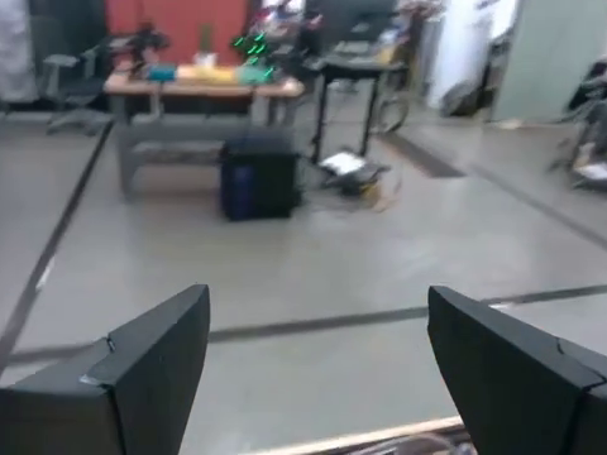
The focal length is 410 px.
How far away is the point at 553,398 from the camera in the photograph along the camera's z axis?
0.065m

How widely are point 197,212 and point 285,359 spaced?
4.347ft

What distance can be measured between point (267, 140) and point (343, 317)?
1.101 meters

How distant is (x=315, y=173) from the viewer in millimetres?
3044

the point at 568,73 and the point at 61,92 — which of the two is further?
the point at 568,73

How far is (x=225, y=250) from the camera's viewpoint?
2.253m

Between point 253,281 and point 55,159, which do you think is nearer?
point 253,281

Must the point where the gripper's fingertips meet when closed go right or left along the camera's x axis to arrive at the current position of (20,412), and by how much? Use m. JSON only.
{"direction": "left", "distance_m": 0.032}

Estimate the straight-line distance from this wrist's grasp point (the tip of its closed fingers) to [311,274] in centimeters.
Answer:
199.8

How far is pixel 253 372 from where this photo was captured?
155.6cm

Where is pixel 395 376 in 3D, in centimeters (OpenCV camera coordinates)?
(34.3, 56.2, 155.8)

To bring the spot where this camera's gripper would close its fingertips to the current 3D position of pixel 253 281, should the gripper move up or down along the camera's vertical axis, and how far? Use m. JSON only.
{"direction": "down", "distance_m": 0.249}

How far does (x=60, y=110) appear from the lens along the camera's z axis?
3418 mm

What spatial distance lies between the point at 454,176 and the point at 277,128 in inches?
63.88

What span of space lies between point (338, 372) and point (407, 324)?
1.345 feet

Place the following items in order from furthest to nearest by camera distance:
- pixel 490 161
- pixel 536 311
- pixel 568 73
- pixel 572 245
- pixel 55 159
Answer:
pixel 568 73
pixel 490 161
pixel 55 159
pixel 572 245
pixel 536 311

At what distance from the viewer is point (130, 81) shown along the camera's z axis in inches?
75.28

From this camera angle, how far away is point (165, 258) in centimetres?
212.7

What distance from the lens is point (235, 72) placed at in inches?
80.99

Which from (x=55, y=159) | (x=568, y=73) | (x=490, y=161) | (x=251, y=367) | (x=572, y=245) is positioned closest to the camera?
(x=251, y=367)

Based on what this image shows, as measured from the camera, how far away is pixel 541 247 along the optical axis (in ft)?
7.989

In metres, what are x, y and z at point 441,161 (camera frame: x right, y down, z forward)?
(1.178, -0.567, 3.576)

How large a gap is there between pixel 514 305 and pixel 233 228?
1.561 metres

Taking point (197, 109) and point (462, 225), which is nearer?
point (197, 109)

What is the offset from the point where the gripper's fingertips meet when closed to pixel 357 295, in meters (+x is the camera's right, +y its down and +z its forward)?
(0.247, 0.301, 1.848)

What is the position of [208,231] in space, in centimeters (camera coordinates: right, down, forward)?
(-57.2, 2.7, 241.5)

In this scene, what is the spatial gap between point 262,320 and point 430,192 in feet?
5.805
